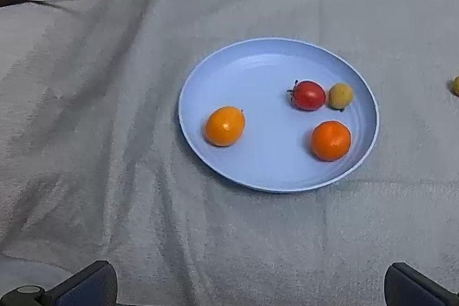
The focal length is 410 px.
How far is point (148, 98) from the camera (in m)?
0.417
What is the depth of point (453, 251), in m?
0.331
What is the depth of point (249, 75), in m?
0.429
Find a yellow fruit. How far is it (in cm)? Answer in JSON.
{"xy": [340, 94], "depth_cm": 40.2}
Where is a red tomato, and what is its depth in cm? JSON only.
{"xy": [307, 94], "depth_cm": 39.6}
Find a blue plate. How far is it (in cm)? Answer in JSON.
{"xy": [251, 74], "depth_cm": 42.9}
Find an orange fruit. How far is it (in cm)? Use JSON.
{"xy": [331, 137], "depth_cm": 36.3}
